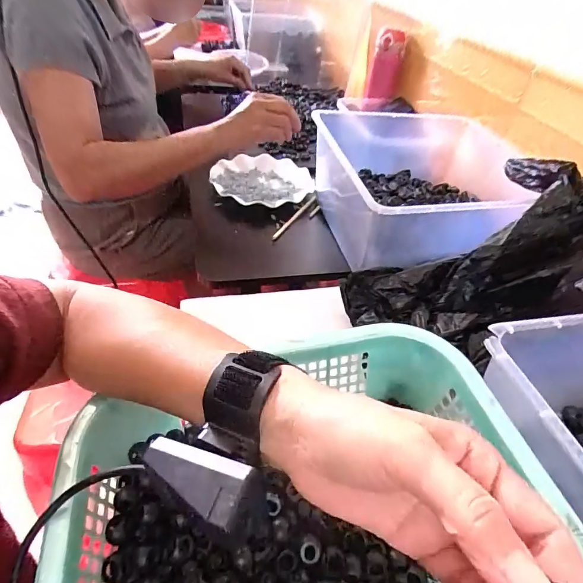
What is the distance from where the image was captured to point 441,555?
7.32 inches

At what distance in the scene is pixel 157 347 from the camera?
25.4 cm

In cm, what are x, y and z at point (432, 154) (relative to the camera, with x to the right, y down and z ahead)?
(26.6, -25.8, 74.0)

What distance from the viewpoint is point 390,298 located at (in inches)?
18.39

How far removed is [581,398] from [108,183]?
0.722 metres

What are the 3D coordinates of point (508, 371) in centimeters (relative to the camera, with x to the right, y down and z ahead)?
(15.2, 5.6, 27.5)

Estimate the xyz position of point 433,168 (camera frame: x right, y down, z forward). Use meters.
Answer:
(0.275, -0.239, 0.764)

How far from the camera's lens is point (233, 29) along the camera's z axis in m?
1.239

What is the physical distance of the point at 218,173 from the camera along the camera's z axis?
0.687m

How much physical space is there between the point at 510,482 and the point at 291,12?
4.129 feet

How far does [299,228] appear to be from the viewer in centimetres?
65.3

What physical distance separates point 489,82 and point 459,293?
443 mm

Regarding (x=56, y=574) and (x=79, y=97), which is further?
(x=79, y=97)

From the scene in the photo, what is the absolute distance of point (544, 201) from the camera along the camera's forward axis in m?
0.440

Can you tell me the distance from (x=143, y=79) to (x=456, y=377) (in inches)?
30.13

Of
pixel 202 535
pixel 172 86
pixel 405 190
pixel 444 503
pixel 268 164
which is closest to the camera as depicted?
pixel 444 503

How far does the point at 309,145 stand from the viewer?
32.92 inches

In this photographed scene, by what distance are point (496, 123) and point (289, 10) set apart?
0.744 m

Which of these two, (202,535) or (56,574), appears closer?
(56,574)

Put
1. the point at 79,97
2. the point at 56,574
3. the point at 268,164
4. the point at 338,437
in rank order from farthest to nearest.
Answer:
the point at 268,164 → the point at 79,97 → the point at 56,574 → the point at 338,437

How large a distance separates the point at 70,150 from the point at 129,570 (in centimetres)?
59.2

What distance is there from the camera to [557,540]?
0.152m
